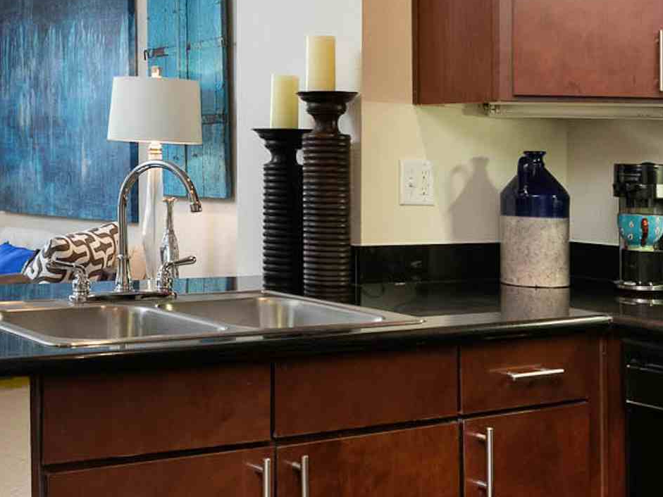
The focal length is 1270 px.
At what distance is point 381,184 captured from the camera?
2.81 m

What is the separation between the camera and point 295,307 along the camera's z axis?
245cm

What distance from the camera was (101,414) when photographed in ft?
5.72

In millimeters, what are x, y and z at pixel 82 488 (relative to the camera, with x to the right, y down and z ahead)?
(-342, 325, 1727)

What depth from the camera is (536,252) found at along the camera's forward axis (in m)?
2.78

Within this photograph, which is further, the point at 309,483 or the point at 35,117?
the point at 35,117

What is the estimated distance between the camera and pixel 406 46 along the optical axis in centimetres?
282

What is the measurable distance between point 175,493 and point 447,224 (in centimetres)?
127

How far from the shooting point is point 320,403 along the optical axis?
77.1 inches

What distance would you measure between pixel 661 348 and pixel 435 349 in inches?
17.1

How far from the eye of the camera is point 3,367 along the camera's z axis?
162 centimetres

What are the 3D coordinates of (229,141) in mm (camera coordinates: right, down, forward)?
(-406, -420, 4933)

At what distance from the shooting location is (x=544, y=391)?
2261 mm

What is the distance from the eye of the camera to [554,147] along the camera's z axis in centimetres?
309

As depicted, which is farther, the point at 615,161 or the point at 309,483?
the point at 615,161

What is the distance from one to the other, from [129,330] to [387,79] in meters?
0.89

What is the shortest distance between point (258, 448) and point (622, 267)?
119cm

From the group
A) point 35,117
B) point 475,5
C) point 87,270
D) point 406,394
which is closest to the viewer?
point 406,394

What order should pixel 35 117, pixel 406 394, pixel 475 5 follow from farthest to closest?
1. pixel 35 117
2. pixel 475 5
3. pixel 406 394

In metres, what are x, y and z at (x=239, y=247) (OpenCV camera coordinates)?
(-0.24, 0.00, 3.26)

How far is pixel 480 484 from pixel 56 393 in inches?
31.1

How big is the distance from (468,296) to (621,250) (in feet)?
1.23

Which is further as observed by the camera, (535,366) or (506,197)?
(506,197)
